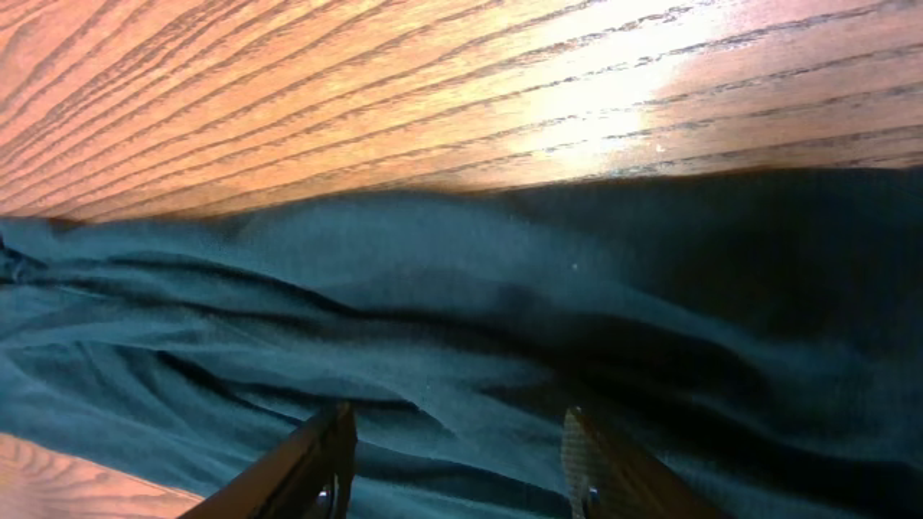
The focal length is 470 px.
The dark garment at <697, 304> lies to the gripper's right.
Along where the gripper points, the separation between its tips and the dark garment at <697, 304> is 3.7 centimeters.
